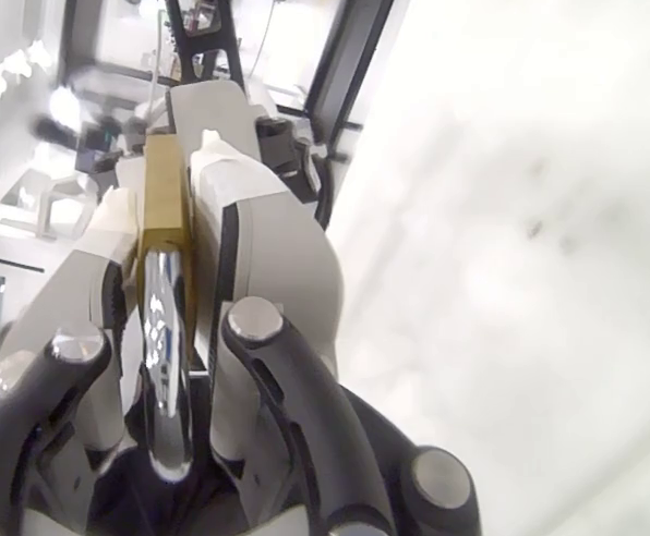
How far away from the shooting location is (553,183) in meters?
0.29

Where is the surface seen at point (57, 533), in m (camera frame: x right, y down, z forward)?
(-0.031, 0.032, 0.060)

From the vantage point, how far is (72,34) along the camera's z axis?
976 mm

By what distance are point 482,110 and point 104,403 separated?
13.24 inches

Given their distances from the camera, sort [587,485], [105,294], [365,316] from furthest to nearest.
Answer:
[365,316] → [587,485] → [105,294]

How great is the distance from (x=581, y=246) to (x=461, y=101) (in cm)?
16.0

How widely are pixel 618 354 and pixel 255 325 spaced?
200mm

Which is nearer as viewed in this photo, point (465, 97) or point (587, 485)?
point (587, 485)

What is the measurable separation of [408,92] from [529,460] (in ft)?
1.03

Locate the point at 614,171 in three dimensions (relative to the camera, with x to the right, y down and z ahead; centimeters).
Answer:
(12.4, -4.3, 26.1)

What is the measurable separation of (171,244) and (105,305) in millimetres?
18

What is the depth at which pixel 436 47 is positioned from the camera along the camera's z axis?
439mm

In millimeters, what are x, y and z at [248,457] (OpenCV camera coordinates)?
(-13, 31, 90)

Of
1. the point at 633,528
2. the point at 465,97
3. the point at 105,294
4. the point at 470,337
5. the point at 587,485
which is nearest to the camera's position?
the point at 105,294

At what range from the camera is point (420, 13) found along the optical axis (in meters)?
0.48

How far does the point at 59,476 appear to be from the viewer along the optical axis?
7.4 cm

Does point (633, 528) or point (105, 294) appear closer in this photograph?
point (105, 294)

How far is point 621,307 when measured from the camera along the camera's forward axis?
248 mm

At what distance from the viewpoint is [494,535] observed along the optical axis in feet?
0.94

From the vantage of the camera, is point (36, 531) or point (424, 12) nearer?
point (36, 531)

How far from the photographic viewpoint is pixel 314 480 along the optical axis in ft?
0.24

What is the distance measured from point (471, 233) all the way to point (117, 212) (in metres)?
0.28

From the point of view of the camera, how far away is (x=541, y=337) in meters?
0.29
